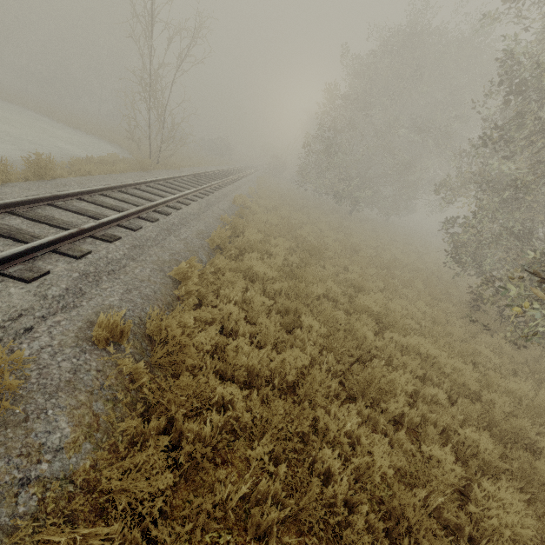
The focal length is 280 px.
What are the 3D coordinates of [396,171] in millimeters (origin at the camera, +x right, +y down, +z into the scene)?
(9732, -7895, 21757)

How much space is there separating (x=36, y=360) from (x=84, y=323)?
2.44ft

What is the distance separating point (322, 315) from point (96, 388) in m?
4.49

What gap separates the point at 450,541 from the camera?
3.17 metres

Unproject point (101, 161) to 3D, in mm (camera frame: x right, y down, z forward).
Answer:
(-8264, -5381, 13521)

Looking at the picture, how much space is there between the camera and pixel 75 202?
23.4 feet

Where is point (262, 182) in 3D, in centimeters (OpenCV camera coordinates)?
(-93, -894, 2754)

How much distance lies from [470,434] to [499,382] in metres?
2.43

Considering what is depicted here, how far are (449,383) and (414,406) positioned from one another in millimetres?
1209

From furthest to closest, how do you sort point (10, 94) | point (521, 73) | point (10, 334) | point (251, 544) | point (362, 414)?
point (10, 94), point (521, 73), point (362, 414), point (10, 334), point (251, 544)

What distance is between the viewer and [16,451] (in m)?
2.28

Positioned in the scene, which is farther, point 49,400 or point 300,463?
point 300,463

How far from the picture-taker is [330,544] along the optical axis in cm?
271

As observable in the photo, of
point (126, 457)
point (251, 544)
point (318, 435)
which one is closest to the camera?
point (251, 544)

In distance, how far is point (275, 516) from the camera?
2.59 metres

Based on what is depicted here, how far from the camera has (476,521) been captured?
10.3 feet

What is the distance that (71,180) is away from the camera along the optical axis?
923 cm

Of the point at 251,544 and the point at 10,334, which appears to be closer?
the point at 251,544

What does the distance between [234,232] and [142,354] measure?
7182mm

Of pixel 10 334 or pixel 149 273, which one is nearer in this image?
pixel 10 334

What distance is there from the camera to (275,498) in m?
2.86

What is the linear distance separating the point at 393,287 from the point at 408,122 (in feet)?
65.7

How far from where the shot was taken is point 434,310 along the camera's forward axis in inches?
331
